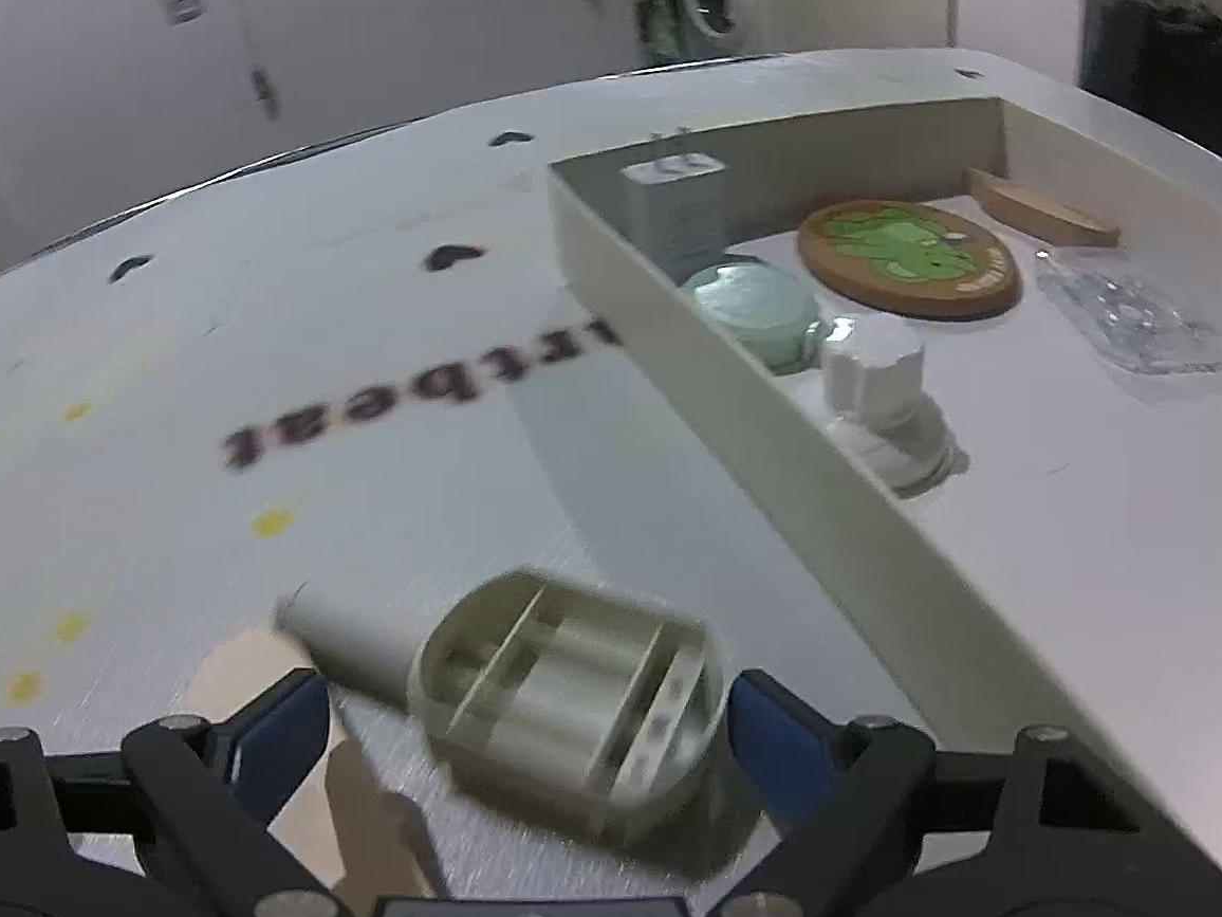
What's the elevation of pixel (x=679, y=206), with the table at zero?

Its height is 3.5 cm.

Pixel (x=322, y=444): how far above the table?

It's 0.0 cm up.

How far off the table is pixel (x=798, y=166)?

Its height is 2.7 cm.

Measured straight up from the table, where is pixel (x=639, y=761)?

Its height is 3.0 cm.

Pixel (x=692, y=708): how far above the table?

It's 3.0 cm up.

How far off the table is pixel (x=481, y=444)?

It's 0.0 cm up.

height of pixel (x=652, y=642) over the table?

It's 3.8 cm up.

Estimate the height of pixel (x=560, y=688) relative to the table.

It's 3.2 cm up.

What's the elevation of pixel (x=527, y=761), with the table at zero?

It's 3.1 cm up.

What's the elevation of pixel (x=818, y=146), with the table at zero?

Its height is 3.5 cm.

